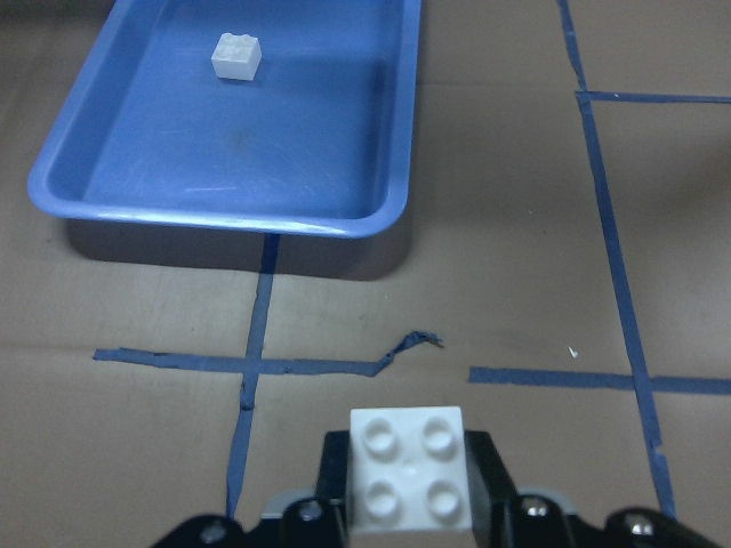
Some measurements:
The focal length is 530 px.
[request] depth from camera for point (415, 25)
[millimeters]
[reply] About 437 millimeters.
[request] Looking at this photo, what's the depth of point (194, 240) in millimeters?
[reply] About 377 millimeters.
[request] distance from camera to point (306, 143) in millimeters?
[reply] About 419 millimeters.
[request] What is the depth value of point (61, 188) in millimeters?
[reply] About 377 millimeters.
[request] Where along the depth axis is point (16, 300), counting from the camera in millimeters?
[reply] About 357 millimeters.
